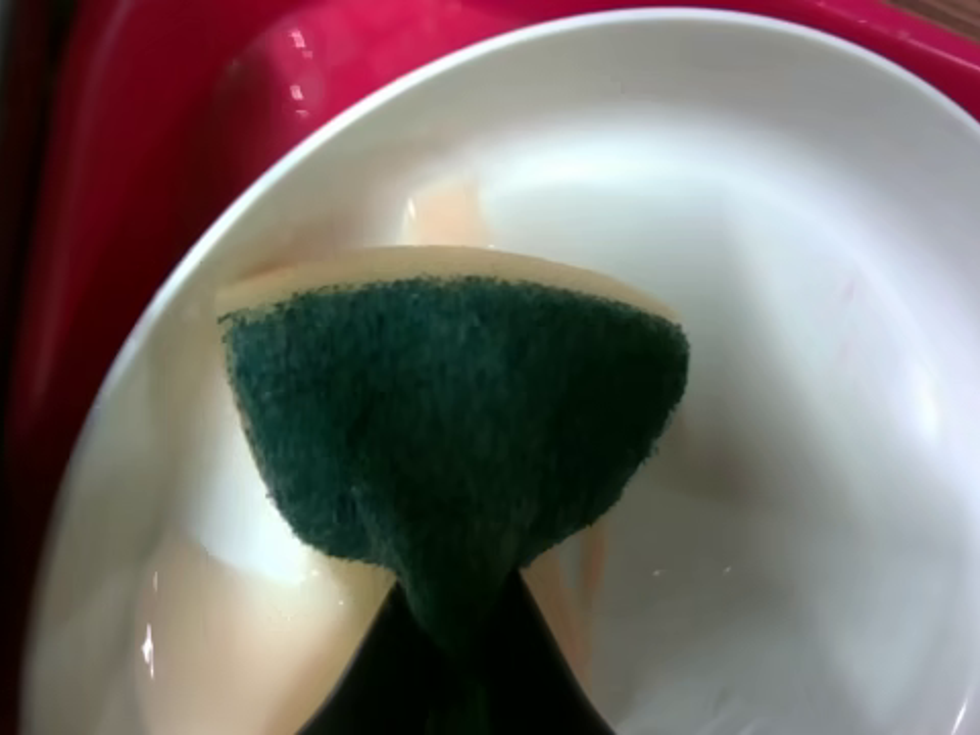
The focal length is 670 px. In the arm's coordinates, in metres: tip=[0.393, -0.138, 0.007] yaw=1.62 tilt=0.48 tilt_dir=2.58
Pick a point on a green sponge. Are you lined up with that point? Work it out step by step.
Green sponge: at (458, 376)
Going straight down, the gripper lands at: (455, 603)
Error right in the picture ~ -0.005 m
Error up in the picture ~ 0.034 m
Picture right, in the arm's axes = (cos(yaw), sin(yaw)) = (cos(1.62), sin(1.62)) = (-0.049, 0.999)
Picture up, in the arm's axes = (-sin(yaw), cos(yaw)) = (-0.999, -0.049)
Move = error right * picture right + error up * picture up = -0.005 * (-0.049, 0.999) + 0.034 * (-0.999, -0.049) = (-0.034, -0.007) m
Goal = tip + move = (0.393, -0.138) + (-0.034, -0.007) = (0.359, -0.145) m
Distance to move = sqrt((-0.034)**2 + (-0.007)**2) = 0.035 m
Lined up (within 0.02 m)? 0.035 >= 0.02, so no
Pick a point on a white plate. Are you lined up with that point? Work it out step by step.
White plate: at (703, 154)
Going straight down, the gripper lands at: (455, 603)
Error right in the picture ~ 0.042 m
Error up in the picture ~ 0.068 m
Picture right, in the arm's axes = (cos(yaw), sin(yaw)) = (cos(1.62), sin(1.62)) = (-0.049, 0.999)
Picture up, in the arm's axes = (-sin(yaw), cos(yaw)) = (-0.999, -0.049)
Move = error right * picture right + error up * picture up = 0.042 * (-0.049, 0.999) + 0.068 * (-0.999, -0.049) = (-0.070, 0.039) m
Goal = tip + move = (0.393, -0.138) + (-0.070, 0.039) = (0.323, -0.099) m
Distance to move = sqrt((-0.070)**2 + 0.039**2) = 0.080 m
Lined up (within 0.02 m)? 0.080 >= 0.02, so no
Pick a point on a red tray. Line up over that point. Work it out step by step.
Red tray: at (205, 80)
Going straight down, the gripper lands at: (455, 603)
Error right in the picture ~ -0.034 m
Error up in the picture ~ 0.075 m
Picture right, in the arm's axes = (cos(yaw), sin(yaw)) = (cos(1.62), sin(1.62)) = (-0.049, 0.999)
Picture up, in the arm's axes = (-sin(yaw), cos(yaw)) = (-0.999, -0.049)
Move = error right * picture right + error up * picture up = -0.034 * (-0.049, 0.999) + 0.075 * (-0.999, -0.049) = (-0.073, -0.038) m
Goal = tip + move = (0.393, -0.138) + (-0.073, -0.038) = (0.320, -0.176) m
Distance to move = sqrt((-0.073)**2 + (-0.038)**2) = 0.082 m
Lined up before the move (within 0.02 m)? 0.082 >= 0.02, so no
